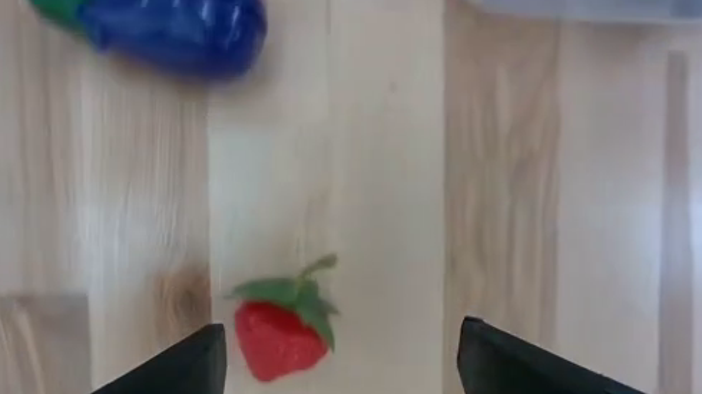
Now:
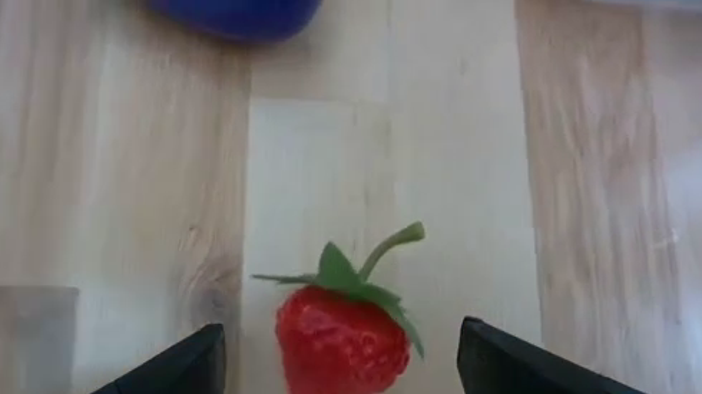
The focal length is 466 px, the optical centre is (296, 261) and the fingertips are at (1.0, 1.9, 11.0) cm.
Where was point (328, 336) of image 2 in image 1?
[270, 336]
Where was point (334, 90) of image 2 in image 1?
[281, 113]
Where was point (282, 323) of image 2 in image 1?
[239, 323]
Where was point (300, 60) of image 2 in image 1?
[251, 87]
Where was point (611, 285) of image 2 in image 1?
[502, 267]
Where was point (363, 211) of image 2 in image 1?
[306, 216]
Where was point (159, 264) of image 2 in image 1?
[146, 272]
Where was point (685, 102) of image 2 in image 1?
[590, 107]
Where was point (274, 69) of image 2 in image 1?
[228, 97]
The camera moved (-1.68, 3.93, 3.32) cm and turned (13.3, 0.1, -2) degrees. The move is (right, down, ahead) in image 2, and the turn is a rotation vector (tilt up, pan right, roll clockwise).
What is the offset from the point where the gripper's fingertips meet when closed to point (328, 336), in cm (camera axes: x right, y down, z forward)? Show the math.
Match in image 1: (270, 336)
Lens distortion: small
With the camera's turn undone = (270, 336) rotated by (-13.3, -0.1, 2) degrees = (263, 452)
Parallax in y = 452 - 336 = 116 px
Pixels from centre = 452 - 261 = 191 px
Depth = (focal length × move down - pixels from centre × move ahead) / parallax = (466 × 3.93 - 191 × 3.32) / 116 = (1831.38 - 634.12) / 116 = 1197.26 / 116 = 10.3 cm
Right of the camera = (x - centre x) × depth / focal length = (328 - 296) × 10.3 / 466 = 0.7 cm
Down from the camera = (y - centre y) × depth / focal length = (336 - 261) × 10.3 / 466 = 1.7 cm
Offset = (right, down, depth) - fingertips = (0.7, 1.7, 10.3) - (1.0, 1.9, 11.0) = (-0.3, -0.2, -0.7) cm
Between the fingers? yes
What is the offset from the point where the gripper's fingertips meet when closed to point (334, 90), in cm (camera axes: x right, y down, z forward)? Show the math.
Match in image 1: (281, 113)
Lens distortion: small
With the camera's turn undone = (281, 113) rotated by (-13.3, -0.1, 2) degrees = (284, 225)
Parallax in y = 225 - 90 = 135 px
Pixels from centre = 225 - 261 = -36 px
Depth = (focal length × move down - pixels from centre × move ahead) / parallax = (466 × 3.93 - (-36) × 3.32) / 135 = (1831.38 - (-119.52)) / 135 = 1950.9 / 135 = 14.5 cm
Right of the camera = (x - centre x) × depth / focal length = (334 - 296) × 14.5 / 466 = 1.2 cm
Down from the camera = (y - centre y) × depth / focal length = (90 - 261) × 14.5 / 466 = -5.3 cm
Offset = (right, down, depth) - fingertips = (1.2, -5.3, 14.5) - (1.0, 1.9, 11.0) = (0.2, -7.2, 3.5) cm
Between the fingers? no
